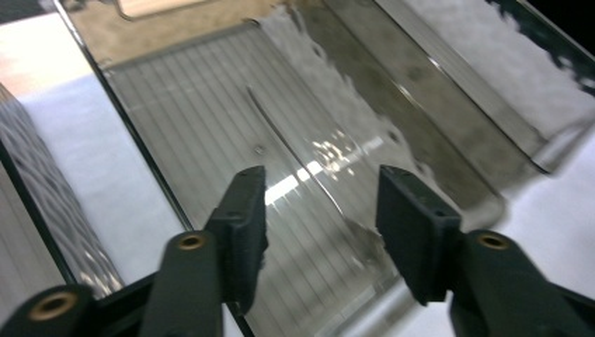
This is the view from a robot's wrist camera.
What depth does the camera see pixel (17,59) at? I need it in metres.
0.229 metres
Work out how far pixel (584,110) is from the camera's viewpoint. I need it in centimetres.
27.4 centimetres
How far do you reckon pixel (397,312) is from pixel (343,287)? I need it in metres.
0.042 metres
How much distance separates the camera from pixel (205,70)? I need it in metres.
0.258 metres
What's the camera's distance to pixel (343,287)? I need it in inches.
8.1 inches
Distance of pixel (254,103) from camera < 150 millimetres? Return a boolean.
False
